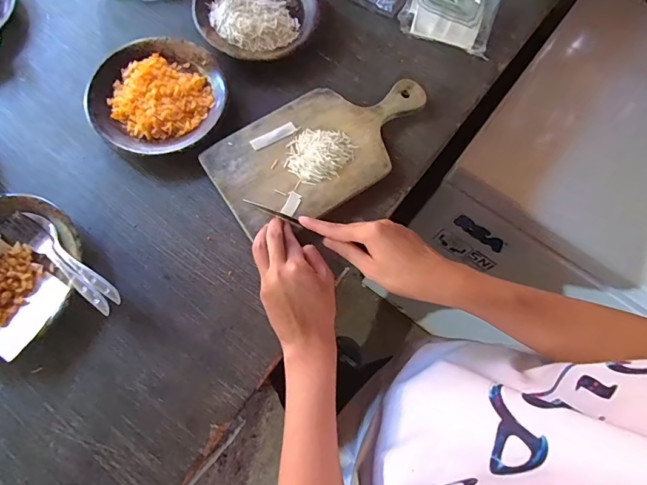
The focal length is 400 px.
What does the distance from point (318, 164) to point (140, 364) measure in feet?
1.050

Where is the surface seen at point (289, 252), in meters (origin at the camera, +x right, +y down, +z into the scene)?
(-0.038, 0.011, 0.441)

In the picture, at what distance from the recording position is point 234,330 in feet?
1.508

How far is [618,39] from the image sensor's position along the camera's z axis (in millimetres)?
879

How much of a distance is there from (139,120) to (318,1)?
330 millimetres

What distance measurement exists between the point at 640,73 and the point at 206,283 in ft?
3.246

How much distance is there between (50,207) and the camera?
459 millimetres

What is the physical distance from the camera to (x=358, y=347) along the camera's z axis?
141.2 centimetres

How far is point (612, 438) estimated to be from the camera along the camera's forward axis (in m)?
0.233

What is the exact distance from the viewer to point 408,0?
631mm

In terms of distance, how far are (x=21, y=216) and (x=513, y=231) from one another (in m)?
0.731

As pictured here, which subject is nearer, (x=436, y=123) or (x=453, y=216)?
(x=436, y=123)

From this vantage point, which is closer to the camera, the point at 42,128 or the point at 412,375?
the point at 412,375

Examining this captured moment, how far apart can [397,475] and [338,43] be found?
565 mm

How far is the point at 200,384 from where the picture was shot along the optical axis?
0.438 m

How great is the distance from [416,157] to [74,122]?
0.474 m

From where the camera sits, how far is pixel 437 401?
0.387 m

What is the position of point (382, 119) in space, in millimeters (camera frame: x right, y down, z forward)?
(79, -169, 559)

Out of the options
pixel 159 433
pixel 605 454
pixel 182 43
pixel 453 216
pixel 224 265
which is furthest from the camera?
pixel 453 216

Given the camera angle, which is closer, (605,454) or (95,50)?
(605,454)

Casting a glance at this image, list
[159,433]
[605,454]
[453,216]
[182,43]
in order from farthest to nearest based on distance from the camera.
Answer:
[453,216], [182,43], [159,433], [605,454]

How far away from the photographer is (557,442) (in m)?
0.254

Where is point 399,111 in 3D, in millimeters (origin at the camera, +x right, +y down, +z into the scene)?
(105, -183, 571)
